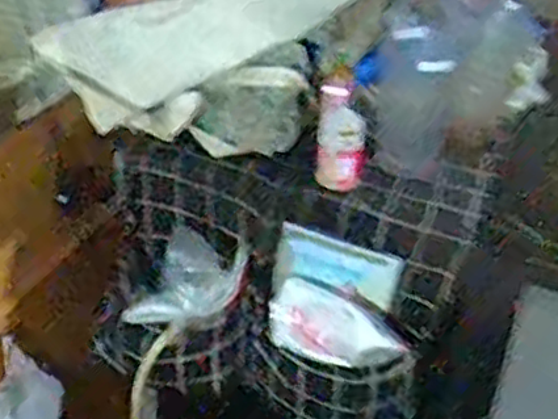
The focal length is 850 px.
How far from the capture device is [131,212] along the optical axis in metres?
0.969

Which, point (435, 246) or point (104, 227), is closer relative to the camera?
point (435, 246)

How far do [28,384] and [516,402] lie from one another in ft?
2.073

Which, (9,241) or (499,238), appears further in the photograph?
(9,241)

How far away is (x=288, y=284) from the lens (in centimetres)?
91.8

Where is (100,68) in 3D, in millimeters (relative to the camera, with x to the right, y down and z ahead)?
(-196, -154, 930)

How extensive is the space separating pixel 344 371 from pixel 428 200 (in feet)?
0.664

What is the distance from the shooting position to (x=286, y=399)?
3.169 feet

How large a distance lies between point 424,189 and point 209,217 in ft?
0.773

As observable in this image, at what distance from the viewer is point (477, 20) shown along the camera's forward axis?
108.4 cm

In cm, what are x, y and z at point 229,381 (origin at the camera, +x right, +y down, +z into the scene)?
(-5.8, 20.1, 97.7)

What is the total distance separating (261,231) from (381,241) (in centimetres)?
13.2

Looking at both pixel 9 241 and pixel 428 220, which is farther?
pixel 9 241

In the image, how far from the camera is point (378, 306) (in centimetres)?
92.3

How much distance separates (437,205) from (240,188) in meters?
0.212

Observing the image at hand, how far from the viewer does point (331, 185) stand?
89.9 centimetres

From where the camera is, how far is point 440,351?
92.0cm

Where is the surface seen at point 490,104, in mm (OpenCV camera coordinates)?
(221, -109, 903)

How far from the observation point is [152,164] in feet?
3.138

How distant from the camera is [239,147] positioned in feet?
3.137

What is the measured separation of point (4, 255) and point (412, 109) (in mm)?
502
